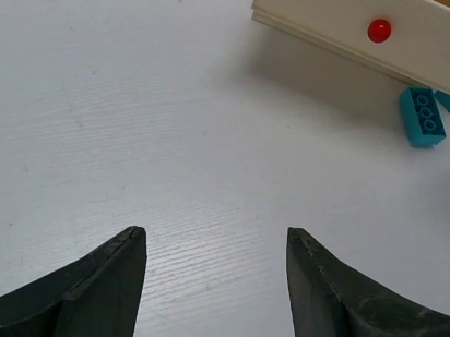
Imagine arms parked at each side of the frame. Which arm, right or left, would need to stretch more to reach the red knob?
Left
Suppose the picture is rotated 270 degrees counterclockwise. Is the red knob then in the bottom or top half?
Bottom
